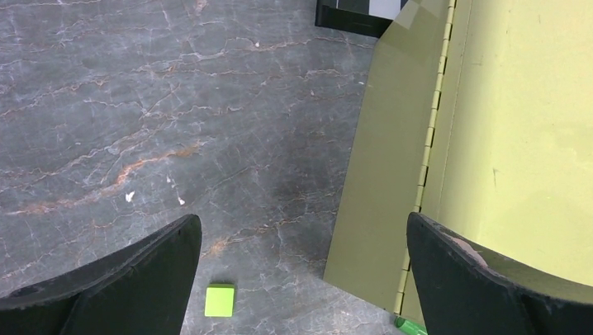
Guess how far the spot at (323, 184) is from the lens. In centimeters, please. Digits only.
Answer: 37.7
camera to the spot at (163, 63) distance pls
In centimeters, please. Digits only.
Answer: 37.2
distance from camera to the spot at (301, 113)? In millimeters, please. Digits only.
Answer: 388
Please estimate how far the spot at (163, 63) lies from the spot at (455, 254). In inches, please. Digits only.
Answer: 13.9
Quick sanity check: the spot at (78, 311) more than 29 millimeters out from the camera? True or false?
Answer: True
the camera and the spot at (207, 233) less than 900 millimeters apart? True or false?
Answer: True
